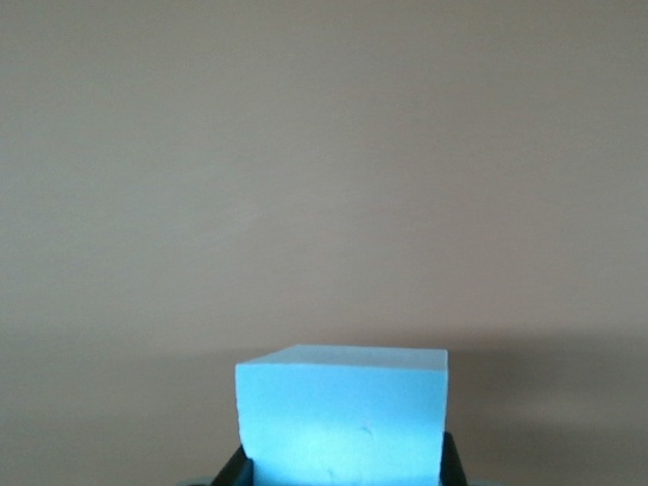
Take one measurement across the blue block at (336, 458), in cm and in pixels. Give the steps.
Actual size ≈ 5.4 cm
Opposite edges: (251, 458), (440, 458)
Size in the image = 440 - 251 = 189 px
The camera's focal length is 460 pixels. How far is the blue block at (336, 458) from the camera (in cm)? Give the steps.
Depth = focal length * actual size / size in the image = 460 * 5.4 / 189 = 13.1 cm
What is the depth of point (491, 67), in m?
0.24
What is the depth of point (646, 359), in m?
0.24
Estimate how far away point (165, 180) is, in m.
0.24
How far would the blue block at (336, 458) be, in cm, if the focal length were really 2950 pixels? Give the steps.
Depth = focal length * actual size / size in the image = 2950 * 5.4 / 189 = 84.3 cm
